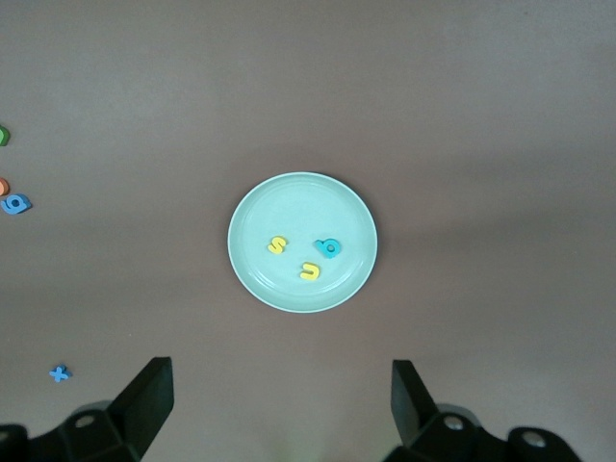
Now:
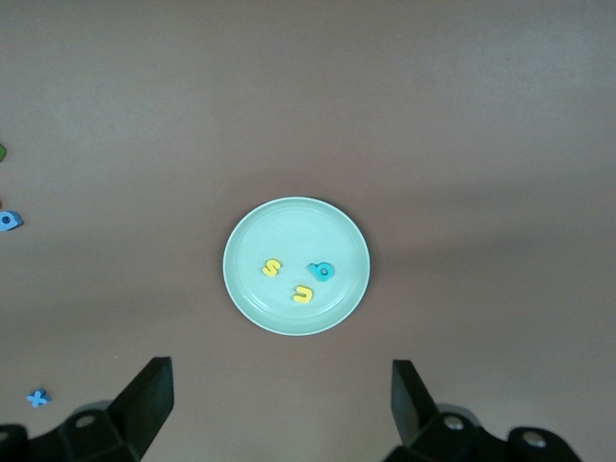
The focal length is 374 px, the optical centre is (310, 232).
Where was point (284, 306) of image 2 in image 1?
[291, 284]
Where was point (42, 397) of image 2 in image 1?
[64, 372]
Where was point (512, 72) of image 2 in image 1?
[530, 29]
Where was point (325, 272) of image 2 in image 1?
[332, 249]
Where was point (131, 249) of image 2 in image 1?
[137, 229]
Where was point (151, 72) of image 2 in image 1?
[146, 47]
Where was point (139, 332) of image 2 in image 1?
[149, 311]
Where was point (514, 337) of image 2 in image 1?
[530, 313]
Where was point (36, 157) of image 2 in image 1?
[38, 139]
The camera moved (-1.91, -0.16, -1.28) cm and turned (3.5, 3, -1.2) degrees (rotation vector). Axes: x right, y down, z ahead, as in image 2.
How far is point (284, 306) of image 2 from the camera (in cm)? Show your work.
Match in image 1: (291, 284)
Lens distortion: small
Corrected for the turn = (291, 284) rotated by (-3.5, -3, 1.2) degrees = (270, 307)
Disparity in x = 270 - 284 = -14 px
Pixels from centre = 270 - 310 = -40 px
Depth = (focal length * move right - pixels from centre * move ahead) / disparity = (374 * (-1.91) - (-40) * (-1.28)) / (-14) = (-714.34 - 51.2) / (-14) = -765.54 / (-14) = 54.7 cm
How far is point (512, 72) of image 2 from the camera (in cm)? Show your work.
Match in image 1: (530, 29)
Lens distortion: small
Corrected for the turn = (530, 29) rotated by (-3.5, -3, 1.2) degrees = (502, 67)
Disparity in x = 502 - 512 = -10 px
Pixels from centre = 502 - 310 = 192 px
Depth = (focal length * move right - pixels from centre * move ahead) / disparity = (374 * (-1.91) - 192 * (-1.28)) / (-10) = (-714.34 - (-245.76)) / (-10) = -468.58 / (-10) = 46.9 cm
